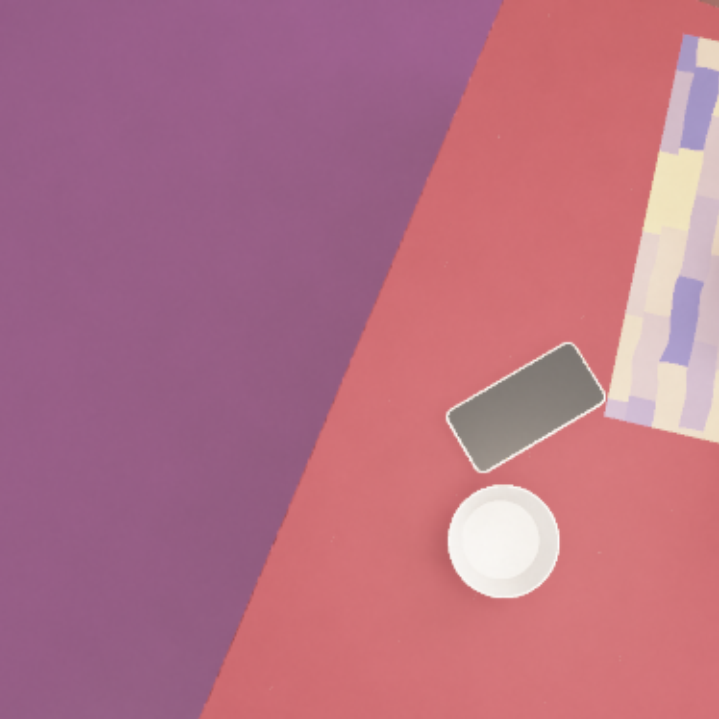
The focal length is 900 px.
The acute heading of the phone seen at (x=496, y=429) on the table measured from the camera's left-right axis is 30 deg.
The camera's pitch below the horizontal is 79 deg.
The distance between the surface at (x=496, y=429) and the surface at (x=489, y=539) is 10.8 centimetres.
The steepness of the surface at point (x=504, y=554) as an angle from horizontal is 0 deg.
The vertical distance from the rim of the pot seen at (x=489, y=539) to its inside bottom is 4.8 centimetres.
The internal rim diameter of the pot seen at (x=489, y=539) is 10.0 centimetres.
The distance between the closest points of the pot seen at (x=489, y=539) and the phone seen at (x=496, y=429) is 2.5 centimetres.
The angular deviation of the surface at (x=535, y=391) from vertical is 90 deg.
